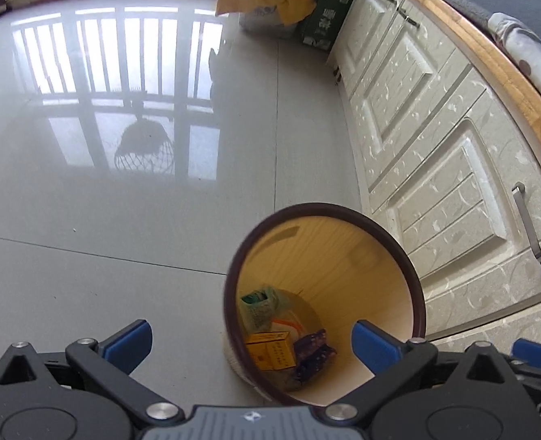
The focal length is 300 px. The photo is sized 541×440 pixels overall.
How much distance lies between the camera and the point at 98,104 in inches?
28.64

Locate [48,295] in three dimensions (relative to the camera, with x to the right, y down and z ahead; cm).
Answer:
(-42.6, 13.6, 45.4)

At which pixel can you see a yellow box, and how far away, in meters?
(268,347), 0.446 meters

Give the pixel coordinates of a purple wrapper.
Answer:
(311, 347)

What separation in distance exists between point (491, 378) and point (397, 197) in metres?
0.53

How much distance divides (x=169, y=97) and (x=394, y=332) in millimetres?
809

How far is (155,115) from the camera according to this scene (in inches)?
29.43

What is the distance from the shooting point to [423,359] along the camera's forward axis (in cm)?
7.9

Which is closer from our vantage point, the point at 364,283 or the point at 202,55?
the point at 364,283

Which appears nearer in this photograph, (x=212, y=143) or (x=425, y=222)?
(x=425, y=222)

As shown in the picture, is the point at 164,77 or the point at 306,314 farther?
the point at 164,77

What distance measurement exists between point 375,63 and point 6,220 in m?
0.98

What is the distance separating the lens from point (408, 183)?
52.2cm

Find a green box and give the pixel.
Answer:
[327,12]

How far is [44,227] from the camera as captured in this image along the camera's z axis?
20.37 inches

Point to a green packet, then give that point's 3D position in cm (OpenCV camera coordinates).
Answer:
(256,305), at (-2.2, 14.1, 48.8)

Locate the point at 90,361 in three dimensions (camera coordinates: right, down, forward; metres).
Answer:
(-0.054, 0.042, 0.072)

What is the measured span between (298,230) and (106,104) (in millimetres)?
701

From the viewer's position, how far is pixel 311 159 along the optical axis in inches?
30.95

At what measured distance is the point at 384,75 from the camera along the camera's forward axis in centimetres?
64.4

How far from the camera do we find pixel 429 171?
0.47 metres
